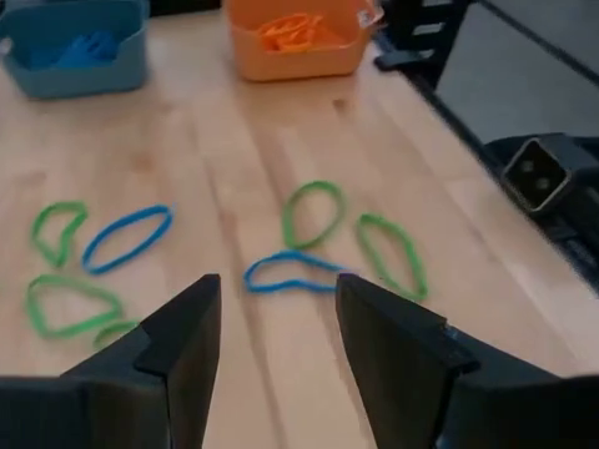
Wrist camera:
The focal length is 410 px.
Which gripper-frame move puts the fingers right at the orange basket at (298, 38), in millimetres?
right: 48 mm; up: 100 mm; forward: 373 mm
